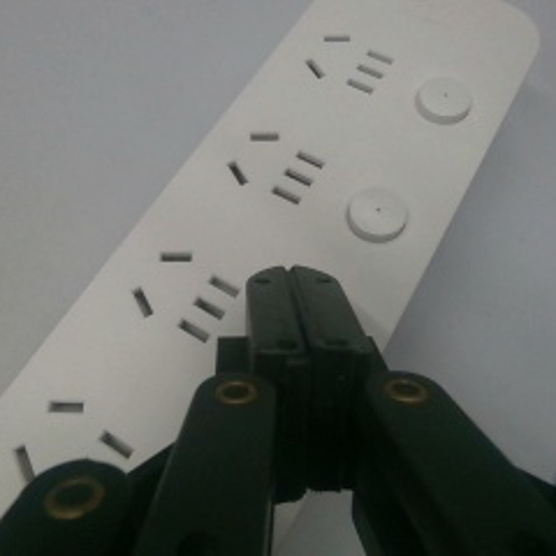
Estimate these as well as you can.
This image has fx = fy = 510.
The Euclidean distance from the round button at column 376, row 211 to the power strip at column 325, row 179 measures 0.6 inches.
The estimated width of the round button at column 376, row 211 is 0.6 inches.
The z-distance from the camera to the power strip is 5.1 inches.
